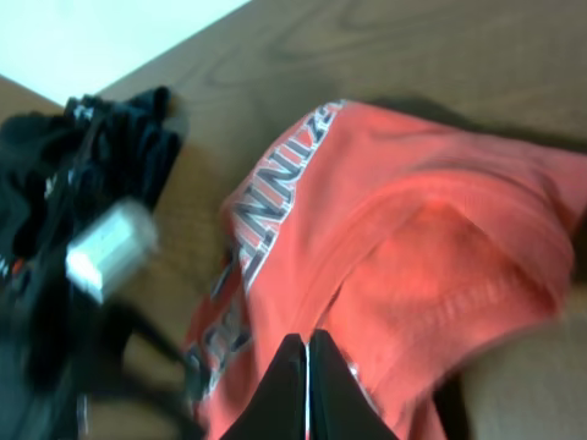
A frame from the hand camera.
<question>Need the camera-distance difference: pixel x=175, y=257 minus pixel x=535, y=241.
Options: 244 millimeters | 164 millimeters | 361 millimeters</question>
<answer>244 millimeters</answer>
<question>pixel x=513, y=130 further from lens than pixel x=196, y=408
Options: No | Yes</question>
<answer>No</answer>
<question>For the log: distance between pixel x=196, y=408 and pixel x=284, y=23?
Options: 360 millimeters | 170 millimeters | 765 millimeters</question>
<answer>360 millimeters</answer>
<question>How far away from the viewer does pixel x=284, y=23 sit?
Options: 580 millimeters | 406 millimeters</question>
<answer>406 millimeters</answer>
